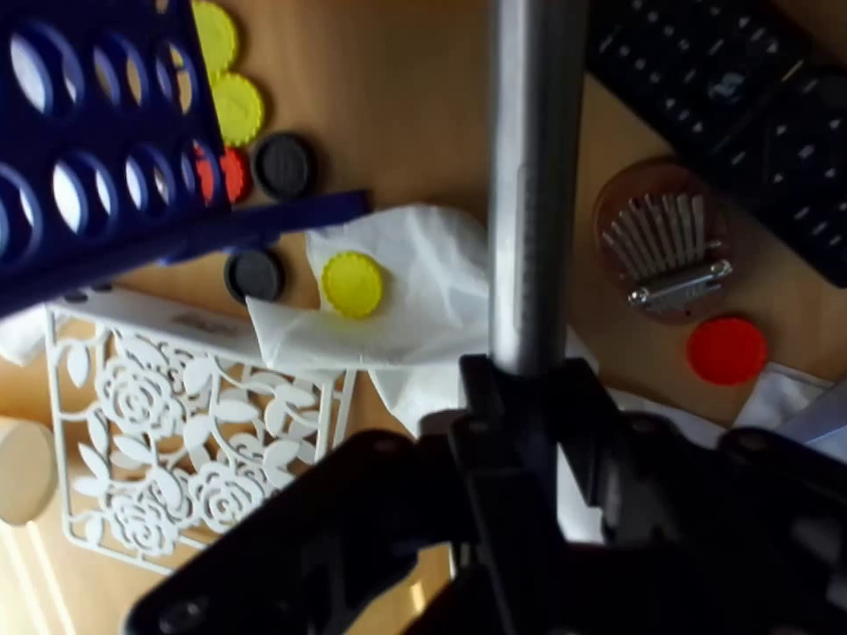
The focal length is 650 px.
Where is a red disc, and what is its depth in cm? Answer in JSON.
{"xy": [726, 349], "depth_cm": 28.6}
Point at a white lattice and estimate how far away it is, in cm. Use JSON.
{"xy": [192, 429], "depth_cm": 35.1}
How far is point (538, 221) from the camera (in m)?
0.140
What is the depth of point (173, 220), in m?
0.237
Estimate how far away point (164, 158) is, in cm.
22.8
